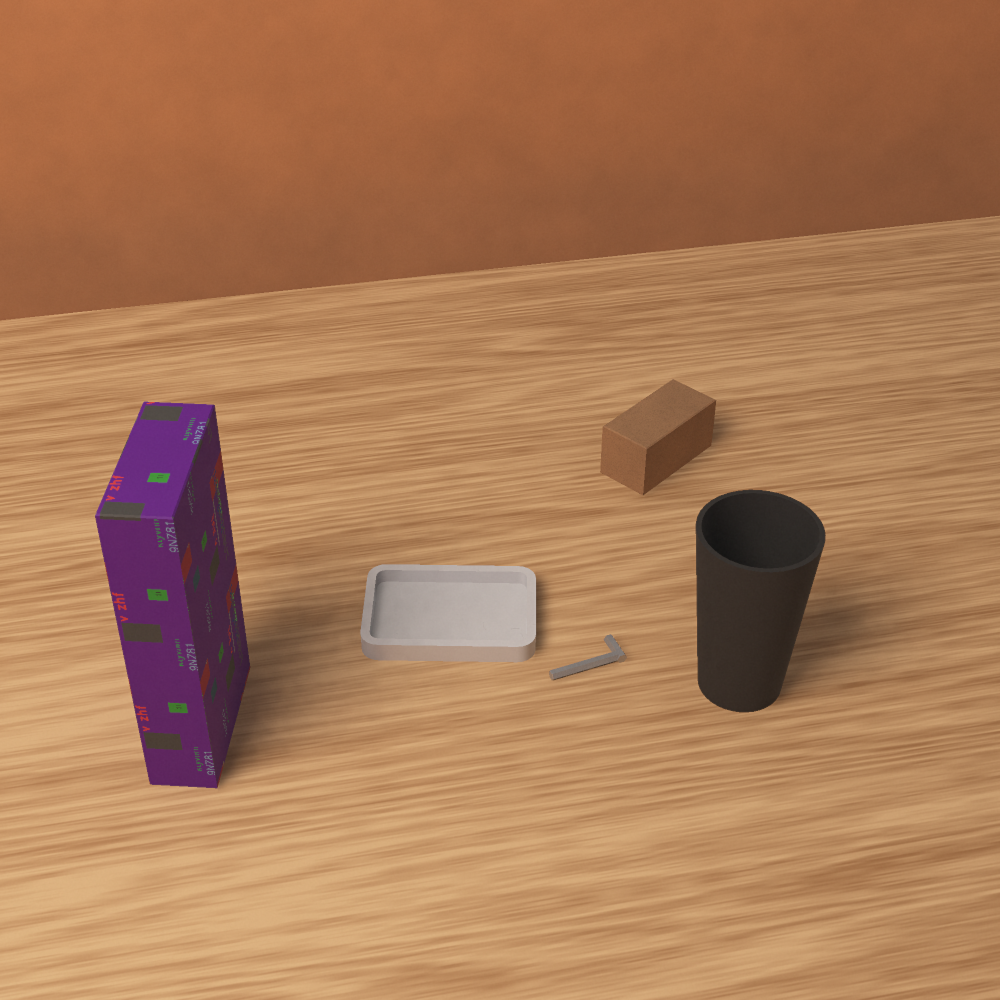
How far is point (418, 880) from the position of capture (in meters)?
0.79

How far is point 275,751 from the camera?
85.7 centimetres

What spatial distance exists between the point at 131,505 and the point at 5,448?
0.39 metres

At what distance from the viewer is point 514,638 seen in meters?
0.92

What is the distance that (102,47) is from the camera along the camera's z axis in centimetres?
119.5

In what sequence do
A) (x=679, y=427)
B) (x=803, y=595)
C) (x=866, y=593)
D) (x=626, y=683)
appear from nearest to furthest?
(x=803, y=595), (x=626, y=683), (x=866, y=593), (x=679, y=427)

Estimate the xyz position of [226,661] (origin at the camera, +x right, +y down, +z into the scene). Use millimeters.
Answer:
(-147, 87, 843)

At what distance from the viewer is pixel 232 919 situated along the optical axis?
2.529 ft

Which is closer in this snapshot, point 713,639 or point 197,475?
point 197,475

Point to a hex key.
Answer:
[591, 662]

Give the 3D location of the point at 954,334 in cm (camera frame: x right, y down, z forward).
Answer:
(34.3, -12.5, 118.6)

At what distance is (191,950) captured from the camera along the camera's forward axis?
2.483 ft

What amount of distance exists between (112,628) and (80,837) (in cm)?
15.7

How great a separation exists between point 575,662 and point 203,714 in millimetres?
225

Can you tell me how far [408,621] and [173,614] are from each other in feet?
0.67

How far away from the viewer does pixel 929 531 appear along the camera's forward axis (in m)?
1.00

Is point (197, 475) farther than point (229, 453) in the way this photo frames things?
No

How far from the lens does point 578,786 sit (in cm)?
83.8
